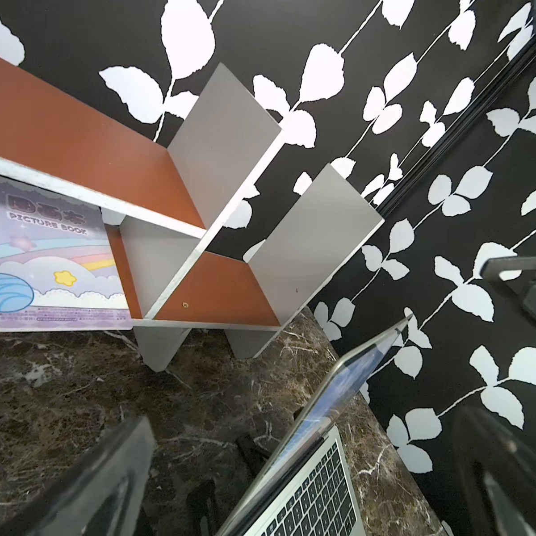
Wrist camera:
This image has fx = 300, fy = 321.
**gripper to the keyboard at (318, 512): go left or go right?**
Right.

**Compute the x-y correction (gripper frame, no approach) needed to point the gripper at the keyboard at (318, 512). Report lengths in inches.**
1.1 inches right; 13.0 inches down.

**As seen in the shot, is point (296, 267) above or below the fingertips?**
Above.

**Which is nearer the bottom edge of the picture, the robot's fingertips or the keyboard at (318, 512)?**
The keyboard at (318, 512).

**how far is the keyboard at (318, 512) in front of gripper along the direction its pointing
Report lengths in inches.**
5.2 inches.

